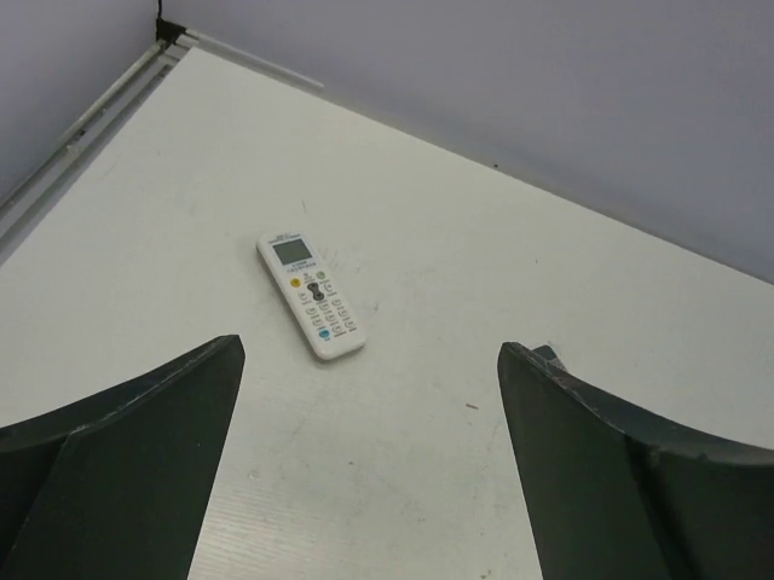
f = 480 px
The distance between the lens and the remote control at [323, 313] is 40 centimeters.
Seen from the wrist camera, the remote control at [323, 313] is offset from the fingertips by 5 centimeters to the left.
